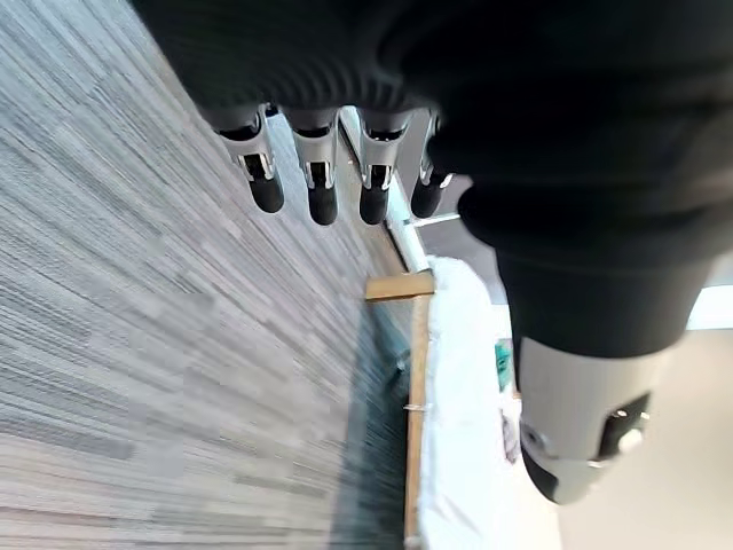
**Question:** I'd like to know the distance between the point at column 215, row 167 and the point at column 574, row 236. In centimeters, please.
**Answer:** 101.1 cm.

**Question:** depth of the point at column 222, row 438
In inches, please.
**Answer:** 34.1 in.

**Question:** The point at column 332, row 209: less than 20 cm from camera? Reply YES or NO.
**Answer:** YES.

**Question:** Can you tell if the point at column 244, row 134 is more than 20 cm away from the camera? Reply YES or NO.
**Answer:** NO.

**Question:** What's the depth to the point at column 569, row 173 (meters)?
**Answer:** 0.062 m.

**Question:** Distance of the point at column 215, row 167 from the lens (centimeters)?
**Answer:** 92.0 cm.

